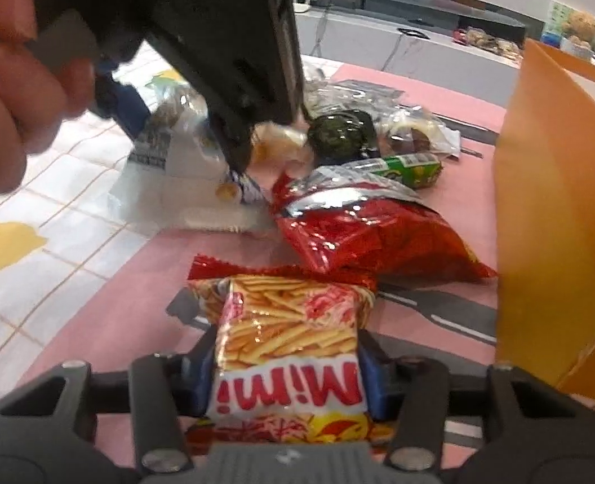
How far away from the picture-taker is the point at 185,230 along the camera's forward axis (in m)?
0.241

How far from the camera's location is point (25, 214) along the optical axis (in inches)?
9.48

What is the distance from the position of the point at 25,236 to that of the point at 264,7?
20.7 centimetres

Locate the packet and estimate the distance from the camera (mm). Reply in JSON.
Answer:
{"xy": [177, 192], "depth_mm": 215}

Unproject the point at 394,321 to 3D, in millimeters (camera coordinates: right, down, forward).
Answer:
(48, 39, 203)

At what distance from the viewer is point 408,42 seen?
1394 millimetres

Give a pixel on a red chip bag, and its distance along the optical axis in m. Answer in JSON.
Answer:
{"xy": [363, 231], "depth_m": 0.188}

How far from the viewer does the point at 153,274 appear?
0.213 meters

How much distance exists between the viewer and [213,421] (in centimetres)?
9.8

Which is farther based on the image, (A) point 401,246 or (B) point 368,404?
(A) point 401,246

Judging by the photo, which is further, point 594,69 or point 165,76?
point 165,76

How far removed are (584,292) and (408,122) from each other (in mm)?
235

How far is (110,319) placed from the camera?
0.187 meters

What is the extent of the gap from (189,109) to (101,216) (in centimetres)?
9.4

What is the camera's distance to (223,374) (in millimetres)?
104

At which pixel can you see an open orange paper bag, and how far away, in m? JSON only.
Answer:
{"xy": [594, 219], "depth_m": 0.121}

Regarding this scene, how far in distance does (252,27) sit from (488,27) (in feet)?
5.945

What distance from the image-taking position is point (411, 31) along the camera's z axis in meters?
1.437

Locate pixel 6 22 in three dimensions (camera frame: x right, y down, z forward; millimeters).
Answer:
(-74, -55, 77)

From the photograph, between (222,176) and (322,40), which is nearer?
(222,176)
